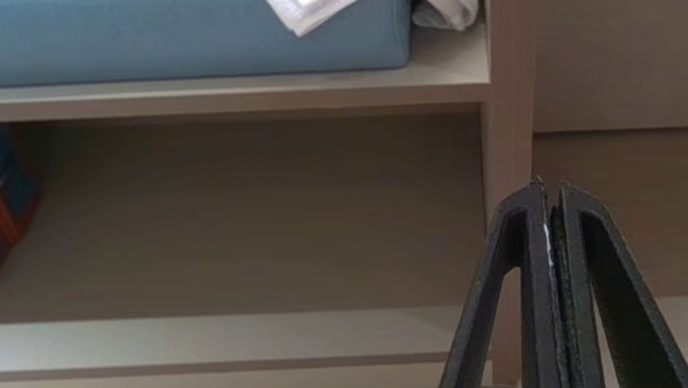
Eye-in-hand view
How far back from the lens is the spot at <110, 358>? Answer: 89.8 centimetres
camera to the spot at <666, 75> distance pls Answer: 112.6 centimetres
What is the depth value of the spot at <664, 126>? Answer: 118.2 centimetres
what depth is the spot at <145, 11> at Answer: 62.7 centimetres
